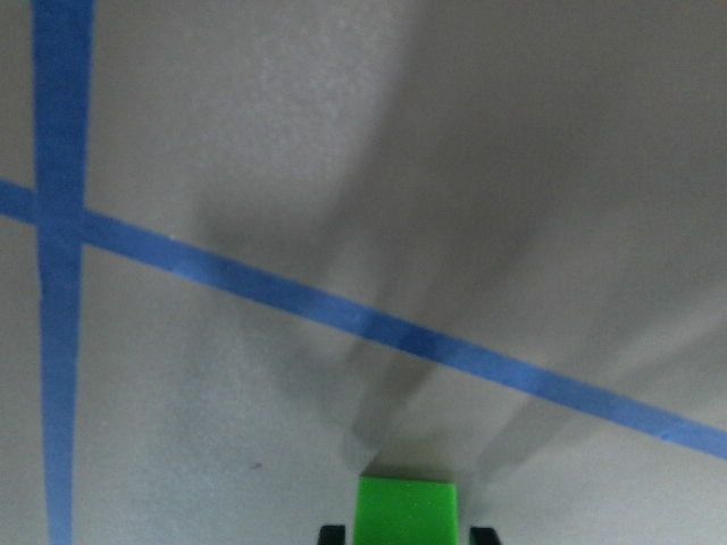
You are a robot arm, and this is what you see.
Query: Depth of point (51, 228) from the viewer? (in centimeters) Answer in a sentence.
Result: From where the picture was taken, point (51, 228) is about 11.4 cm away.
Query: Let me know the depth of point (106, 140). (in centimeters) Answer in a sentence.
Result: The z-distance from the camera to point (106, 140) is 9.8 cm.
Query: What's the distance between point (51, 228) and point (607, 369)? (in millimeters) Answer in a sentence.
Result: The real-world distance between point (51, 228) and point (607, 369) is approximately 131 mm.
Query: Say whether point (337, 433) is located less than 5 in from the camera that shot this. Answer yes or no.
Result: No
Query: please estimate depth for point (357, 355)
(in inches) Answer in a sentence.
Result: Looking through the camera, point (357, 355) is about 5.2 in away.
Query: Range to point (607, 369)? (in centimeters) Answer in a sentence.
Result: From where the picture was taken, point (607, 369) is about 12.6 cm away.
